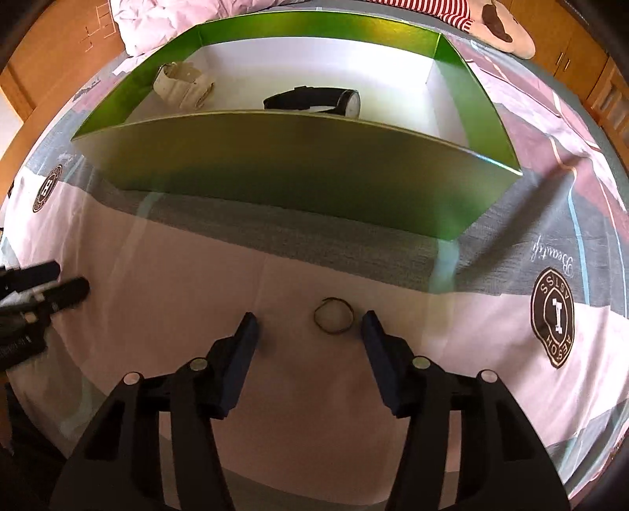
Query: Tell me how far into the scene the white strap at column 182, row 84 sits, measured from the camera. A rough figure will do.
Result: Roughly 6 inches.
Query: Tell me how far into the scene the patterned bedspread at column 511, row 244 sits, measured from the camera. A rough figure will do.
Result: Roughly 5 inches.
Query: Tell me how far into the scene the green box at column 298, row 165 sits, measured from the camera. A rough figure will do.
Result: Roughly 4 inches.
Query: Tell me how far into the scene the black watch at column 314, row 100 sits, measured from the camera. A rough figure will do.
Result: Roughly 7 inches.
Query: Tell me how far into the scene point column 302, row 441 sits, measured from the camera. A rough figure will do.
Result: Roughly 4 inches.
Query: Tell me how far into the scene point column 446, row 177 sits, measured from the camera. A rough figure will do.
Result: Roughly 3 inches.
